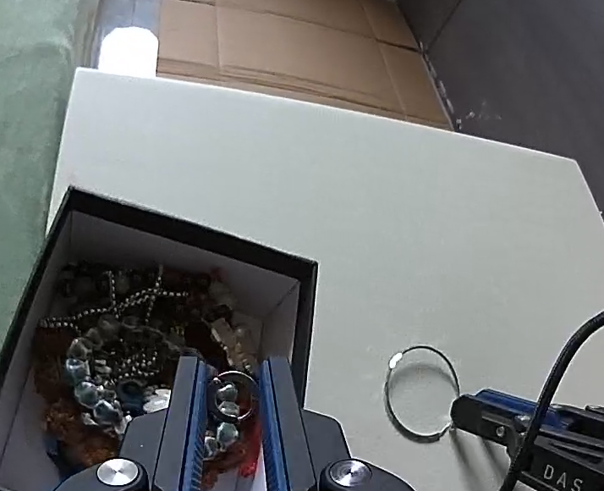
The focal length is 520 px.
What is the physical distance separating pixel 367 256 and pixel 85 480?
239 millimetres

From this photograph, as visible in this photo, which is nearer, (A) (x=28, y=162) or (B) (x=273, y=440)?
(B) (x=273, y=440)

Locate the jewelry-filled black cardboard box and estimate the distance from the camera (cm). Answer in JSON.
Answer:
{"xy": [293, 327], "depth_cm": 20.2}

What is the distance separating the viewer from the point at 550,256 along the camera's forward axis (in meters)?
0.364

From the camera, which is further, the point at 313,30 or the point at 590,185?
the point at 313,30

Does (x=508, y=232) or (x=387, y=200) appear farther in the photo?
(x=508, y=232)

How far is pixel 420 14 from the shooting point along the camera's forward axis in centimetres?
129.7

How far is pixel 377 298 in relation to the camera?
0.938 ft

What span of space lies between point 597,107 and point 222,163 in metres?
0.775

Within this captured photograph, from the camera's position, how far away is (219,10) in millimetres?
1097

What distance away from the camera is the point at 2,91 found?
260 millimetres

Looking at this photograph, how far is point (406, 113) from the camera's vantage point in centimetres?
113.0

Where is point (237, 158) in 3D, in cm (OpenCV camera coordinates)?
(-3.7, -5.0, 29.8)

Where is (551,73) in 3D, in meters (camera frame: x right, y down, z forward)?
(0.490, -0.322, 0.884)

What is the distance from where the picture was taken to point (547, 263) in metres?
0.359

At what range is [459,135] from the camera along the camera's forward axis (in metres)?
0.394

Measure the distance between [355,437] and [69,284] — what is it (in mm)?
150

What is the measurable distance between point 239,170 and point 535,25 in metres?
0.901
